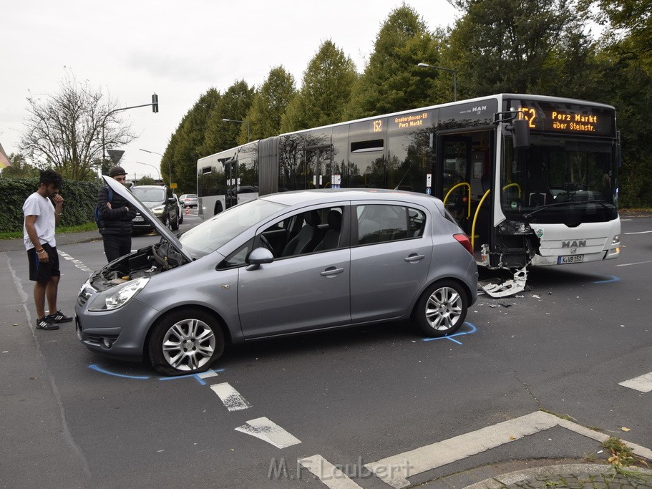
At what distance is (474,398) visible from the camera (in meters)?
4.62

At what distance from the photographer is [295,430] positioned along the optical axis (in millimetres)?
4061

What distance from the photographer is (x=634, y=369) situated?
5.29 m

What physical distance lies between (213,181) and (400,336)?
64.8ft

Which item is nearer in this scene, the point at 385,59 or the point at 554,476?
the point at 554,476

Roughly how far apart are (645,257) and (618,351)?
314 inches

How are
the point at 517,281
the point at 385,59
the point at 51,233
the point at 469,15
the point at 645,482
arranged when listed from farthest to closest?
1. the point at 385,59
2. the point at 469,15
3. the point at 517,281
4. the point at 51,233
5. the point at 645,482

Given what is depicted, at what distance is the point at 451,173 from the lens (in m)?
10.3

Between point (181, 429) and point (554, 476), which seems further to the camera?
point (181, 429)

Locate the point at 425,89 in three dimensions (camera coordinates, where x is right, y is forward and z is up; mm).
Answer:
(6816, 39384, 10633)

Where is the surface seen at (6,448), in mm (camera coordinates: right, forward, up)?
(-2075, 3805, -1327)

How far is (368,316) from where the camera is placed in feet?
19.3

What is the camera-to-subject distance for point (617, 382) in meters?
4.94

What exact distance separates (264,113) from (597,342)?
5379 centimetres

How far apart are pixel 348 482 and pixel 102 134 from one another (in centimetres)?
2941

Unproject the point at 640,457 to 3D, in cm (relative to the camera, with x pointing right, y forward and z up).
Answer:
(198, 360, -134)

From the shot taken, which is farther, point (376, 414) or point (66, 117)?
point (66, 117)

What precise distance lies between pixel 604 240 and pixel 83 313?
25.9 feet

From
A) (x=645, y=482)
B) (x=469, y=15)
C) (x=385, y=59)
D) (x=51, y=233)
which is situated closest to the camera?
(x=645, y=482)

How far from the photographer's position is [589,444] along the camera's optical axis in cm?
377

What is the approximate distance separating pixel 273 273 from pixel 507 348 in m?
2.61

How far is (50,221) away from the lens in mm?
6755

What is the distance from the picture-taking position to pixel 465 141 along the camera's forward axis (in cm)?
1001
